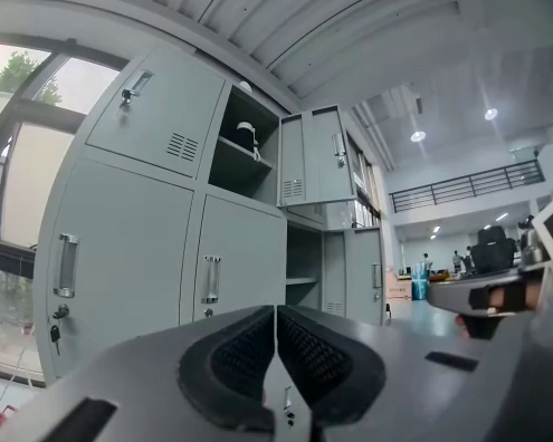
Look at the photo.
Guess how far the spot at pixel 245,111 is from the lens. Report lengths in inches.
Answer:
24.2 inches
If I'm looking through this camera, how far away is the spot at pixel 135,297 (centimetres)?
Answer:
24.0 centimetres
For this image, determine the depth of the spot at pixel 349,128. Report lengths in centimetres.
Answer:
413.6 centimetres
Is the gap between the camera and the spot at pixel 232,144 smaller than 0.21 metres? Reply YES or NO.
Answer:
NO
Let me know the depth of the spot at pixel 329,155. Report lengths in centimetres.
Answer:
54.5 centimetres
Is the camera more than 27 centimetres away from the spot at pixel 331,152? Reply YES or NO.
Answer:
YES
